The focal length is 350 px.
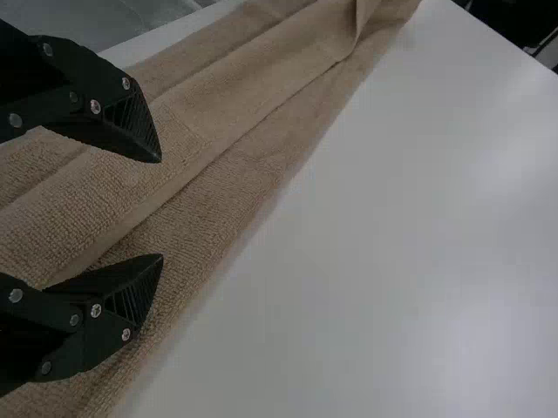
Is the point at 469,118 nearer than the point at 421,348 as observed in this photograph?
No

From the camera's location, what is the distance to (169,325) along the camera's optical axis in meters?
0.199

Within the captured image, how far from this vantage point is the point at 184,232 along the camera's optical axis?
22.8cm

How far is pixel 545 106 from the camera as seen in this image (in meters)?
0.525

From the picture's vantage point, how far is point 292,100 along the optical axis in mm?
325

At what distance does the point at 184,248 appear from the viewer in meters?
0.223

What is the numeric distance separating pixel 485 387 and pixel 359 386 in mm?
103

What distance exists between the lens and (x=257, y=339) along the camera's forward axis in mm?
212

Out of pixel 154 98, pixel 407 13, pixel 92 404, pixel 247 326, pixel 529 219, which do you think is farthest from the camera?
pixel 407 13

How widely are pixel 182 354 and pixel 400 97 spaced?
356mm

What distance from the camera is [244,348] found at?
0.206m

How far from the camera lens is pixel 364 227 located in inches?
11.22

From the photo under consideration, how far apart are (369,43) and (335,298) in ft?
1.077

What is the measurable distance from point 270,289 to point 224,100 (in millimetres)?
161

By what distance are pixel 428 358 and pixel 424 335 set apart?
1.6cm

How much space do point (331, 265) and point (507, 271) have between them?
18.1 centimetres

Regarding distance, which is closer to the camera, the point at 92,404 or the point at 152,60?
the point at 92,404

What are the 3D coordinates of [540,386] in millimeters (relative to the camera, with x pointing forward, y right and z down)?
(261, 197, 138)

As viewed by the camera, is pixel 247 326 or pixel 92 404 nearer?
pixel 92 404

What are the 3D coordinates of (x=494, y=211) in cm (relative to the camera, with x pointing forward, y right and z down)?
(35.3, 21.9, 0.4)

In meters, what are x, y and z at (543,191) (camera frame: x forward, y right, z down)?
(0.402, 0.308, -0.019)

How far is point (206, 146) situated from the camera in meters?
0.262

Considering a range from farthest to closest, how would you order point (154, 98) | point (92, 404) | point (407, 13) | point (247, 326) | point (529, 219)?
point (407, 13) > point (529, 219) > point (154, 98) > point (247, 326) > point (92, 404)
